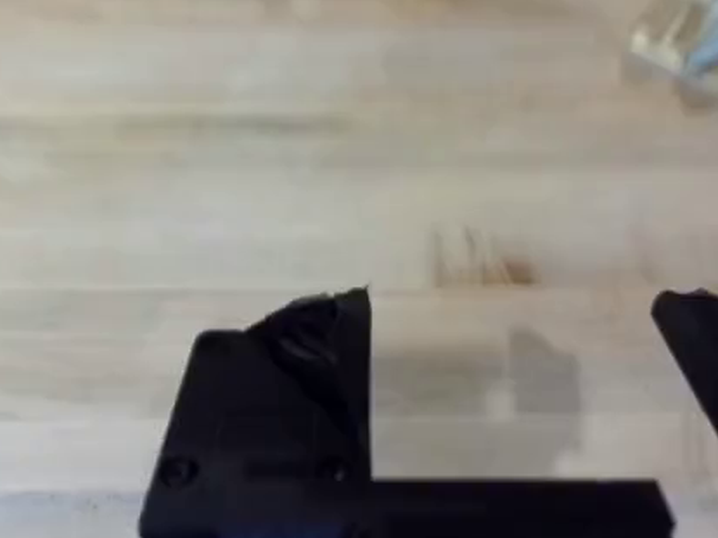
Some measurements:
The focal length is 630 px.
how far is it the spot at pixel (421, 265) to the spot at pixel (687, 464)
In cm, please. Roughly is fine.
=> 23
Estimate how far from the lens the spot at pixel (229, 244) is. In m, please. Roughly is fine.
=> 0.47
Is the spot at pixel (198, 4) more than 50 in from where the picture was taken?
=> No
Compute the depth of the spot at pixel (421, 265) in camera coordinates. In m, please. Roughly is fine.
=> 0.46
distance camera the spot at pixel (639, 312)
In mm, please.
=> 455
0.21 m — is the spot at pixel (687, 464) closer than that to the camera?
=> No
